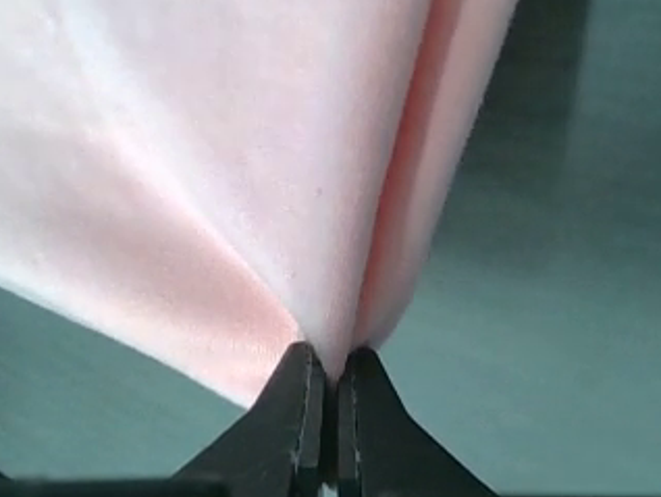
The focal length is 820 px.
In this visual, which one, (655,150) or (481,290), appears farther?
(481,290)

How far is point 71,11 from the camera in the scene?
0.222 metres

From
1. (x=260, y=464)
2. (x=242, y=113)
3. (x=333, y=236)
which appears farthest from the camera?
(x=242, y=113)

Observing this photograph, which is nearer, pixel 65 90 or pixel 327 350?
pixel 327 350

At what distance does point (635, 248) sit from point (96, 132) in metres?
0.141

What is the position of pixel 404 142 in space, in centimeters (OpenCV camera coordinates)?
(1.4, -2.0, 15.1)

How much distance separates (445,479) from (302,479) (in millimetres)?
15

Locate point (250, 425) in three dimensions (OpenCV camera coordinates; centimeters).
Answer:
(-1.0, 2.2, 9.9)

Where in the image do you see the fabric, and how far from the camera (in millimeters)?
(119, 34), 211 millimeters

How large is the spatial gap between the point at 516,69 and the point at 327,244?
0.169 feet

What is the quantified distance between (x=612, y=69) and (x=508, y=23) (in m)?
0.022

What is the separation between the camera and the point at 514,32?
15.9 cm

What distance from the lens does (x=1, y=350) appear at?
0.365m

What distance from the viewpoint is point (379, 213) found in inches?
6.05

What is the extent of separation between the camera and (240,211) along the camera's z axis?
0.185 m

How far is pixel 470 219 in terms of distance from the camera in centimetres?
18.2

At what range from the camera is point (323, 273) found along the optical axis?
6.05 inches

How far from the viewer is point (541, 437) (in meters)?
0.190
